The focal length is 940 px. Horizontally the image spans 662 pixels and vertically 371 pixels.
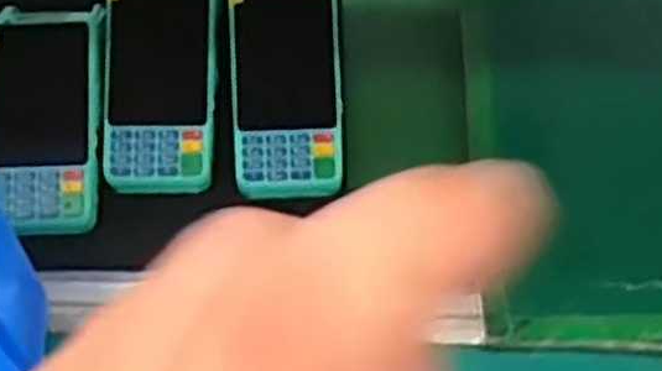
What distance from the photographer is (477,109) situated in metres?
0.697

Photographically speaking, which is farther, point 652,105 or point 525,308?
point 652,105

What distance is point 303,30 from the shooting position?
650 mm

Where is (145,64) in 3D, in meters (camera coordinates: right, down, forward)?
(-0.129, -0.084, 0.654)

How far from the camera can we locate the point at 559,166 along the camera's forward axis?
2.318 feet

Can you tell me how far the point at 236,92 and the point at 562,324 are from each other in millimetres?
266

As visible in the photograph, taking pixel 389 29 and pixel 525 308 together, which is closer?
pixel 525 308

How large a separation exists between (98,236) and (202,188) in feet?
0.255

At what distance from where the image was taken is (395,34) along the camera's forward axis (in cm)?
73.1

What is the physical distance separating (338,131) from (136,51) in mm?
152

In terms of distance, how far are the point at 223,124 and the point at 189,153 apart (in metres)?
0.031

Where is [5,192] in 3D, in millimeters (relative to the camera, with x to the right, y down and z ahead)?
(-215, 4, 622)

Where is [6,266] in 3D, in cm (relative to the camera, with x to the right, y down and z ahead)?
(-18.2, 4.6, 52.9)

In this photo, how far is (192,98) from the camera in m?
0.649

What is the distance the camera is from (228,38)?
656mm

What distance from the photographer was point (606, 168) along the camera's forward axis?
714 millimetres

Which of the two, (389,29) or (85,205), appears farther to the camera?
(389,29)

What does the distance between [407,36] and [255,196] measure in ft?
0.626

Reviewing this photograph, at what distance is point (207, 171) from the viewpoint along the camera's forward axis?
0.644m

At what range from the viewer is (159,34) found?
656 mm

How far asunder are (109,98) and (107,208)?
0.249 ft
